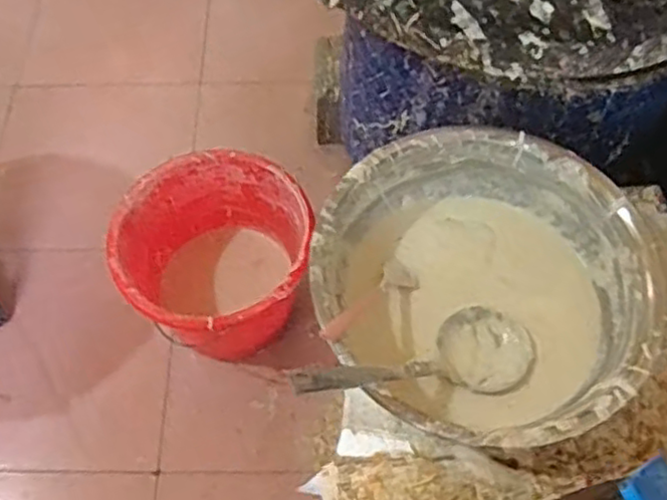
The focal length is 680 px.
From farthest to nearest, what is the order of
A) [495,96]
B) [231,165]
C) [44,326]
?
[44,326], [231,165], [495,96]

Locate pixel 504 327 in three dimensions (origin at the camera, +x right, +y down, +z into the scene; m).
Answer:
(0.214, 0.097, 0.860)

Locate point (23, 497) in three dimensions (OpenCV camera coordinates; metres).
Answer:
(-0.605, 0.483, 1.308)

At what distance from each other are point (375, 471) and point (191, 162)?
29.52 inches

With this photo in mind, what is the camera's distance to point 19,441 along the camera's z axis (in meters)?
1.355

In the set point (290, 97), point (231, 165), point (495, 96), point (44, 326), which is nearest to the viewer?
point (495, 96)

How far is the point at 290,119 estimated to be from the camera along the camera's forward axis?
1769mm

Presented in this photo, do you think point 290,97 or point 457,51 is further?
point 290,97

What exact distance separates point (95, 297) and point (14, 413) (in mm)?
291

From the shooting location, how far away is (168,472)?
4.407ft

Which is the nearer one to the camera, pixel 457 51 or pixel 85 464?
pixel 457 51

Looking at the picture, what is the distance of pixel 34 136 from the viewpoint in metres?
1.724

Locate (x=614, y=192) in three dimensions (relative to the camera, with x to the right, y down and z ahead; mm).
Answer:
(336, -69, 830)

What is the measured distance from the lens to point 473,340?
0.852m

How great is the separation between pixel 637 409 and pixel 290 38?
4.162ft

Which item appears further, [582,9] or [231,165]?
[231,165]

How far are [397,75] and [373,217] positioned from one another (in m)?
0.250

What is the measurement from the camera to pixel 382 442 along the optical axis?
798 mm

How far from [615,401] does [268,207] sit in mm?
880

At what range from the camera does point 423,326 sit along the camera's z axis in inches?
35.73

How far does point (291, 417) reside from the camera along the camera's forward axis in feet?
4.520

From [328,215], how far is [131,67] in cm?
133.5

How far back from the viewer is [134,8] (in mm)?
2064
